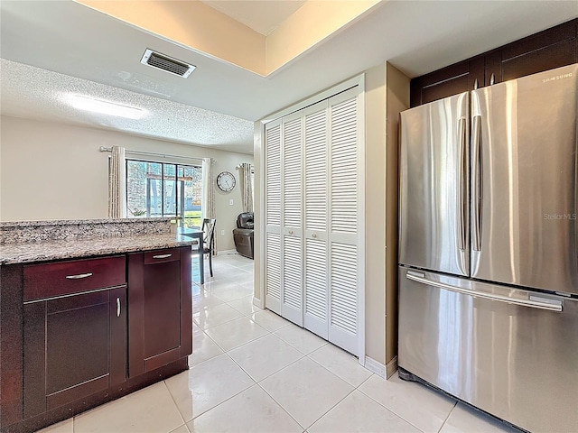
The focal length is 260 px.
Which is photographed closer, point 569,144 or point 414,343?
point 569,144

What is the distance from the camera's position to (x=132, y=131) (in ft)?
15.2

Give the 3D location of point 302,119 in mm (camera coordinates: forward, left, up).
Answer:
(2393, -123, 910)

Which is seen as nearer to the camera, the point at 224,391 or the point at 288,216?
the point at 224,391

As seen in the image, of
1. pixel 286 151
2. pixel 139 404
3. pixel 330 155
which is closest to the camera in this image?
pixel 139 404

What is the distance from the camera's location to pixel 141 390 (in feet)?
5.56

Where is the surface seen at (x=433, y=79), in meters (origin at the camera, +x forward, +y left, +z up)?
(1.89, -1.07, 1.01)

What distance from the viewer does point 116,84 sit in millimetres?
2049

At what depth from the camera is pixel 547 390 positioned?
1231 mm

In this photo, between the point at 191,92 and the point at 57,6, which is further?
the point at 191,92

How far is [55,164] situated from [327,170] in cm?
458

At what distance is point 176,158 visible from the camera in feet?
18.1

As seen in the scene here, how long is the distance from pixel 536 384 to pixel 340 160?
5.65 ft

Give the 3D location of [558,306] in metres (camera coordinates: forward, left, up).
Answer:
(1.20, -1.27, -0.42)

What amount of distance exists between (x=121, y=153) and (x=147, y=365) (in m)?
4.24

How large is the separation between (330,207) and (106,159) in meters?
4.50

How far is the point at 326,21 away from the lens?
1.51 metres

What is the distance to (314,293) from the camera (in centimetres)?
235

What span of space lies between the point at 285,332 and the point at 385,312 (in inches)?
41.0

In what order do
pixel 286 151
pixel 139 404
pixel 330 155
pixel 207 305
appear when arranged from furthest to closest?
1. pixel 207 305
2. pixel 286 151
3. pixel 330 155
4. pixel 139 404

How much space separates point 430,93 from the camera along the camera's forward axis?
1.91 metres

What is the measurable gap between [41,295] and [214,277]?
304 cm

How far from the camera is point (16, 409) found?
130cm
